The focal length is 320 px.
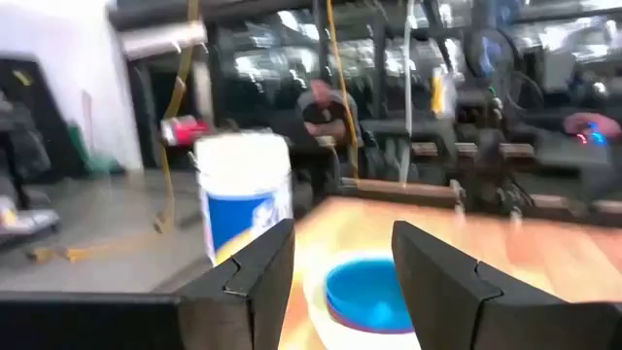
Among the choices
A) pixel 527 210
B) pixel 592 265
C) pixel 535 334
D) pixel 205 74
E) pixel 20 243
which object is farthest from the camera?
pixel 205 74

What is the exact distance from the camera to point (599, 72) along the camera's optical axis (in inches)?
102.20

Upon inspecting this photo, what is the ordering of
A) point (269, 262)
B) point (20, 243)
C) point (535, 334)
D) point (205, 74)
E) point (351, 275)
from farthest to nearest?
point (205, 74), point (20, 243), point (351, 275), point (269, 262), point (535, 334)

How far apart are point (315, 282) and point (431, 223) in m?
0.351

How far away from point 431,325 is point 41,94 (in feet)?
15.998

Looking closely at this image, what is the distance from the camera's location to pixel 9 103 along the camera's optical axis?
2533 mm

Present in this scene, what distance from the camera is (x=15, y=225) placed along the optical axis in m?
2.472

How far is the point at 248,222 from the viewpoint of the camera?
355 millimetres

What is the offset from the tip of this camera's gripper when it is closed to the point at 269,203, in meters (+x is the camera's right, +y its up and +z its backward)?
(-0.061, -0.010, -0.251)

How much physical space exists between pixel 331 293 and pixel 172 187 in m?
3.905

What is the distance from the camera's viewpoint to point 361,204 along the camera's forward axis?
0.777m

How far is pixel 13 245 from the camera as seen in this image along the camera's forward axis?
2.465 metres

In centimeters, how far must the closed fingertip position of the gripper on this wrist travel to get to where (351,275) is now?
29.8

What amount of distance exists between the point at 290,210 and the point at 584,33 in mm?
3375

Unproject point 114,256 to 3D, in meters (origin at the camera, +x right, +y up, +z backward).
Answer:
(-1.453, -0.568, -2.267)

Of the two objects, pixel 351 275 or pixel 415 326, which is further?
pixel 351 275

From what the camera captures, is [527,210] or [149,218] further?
[149,218]

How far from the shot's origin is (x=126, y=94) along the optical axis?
413.7 cm

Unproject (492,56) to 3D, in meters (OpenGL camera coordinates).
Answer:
(0.595, 0.404, -1.039)

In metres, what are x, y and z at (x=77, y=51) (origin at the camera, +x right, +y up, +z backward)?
(-2.879, 1.545, -3.782)

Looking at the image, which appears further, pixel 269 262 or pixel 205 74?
pixel 205 74

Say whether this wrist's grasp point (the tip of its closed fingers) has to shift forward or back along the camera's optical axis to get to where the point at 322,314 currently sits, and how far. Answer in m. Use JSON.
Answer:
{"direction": "forward", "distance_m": 0.235}

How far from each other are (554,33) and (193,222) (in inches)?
138.71

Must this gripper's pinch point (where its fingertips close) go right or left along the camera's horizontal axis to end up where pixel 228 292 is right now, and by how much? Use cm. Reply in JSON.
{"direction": "left", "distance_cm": 2.6}

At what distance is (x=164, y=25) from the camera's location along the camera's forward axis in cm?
373.4

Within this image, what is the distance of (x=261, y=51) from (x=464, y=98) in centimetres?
333.7

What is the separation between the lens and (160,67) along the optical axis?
153.55 inches
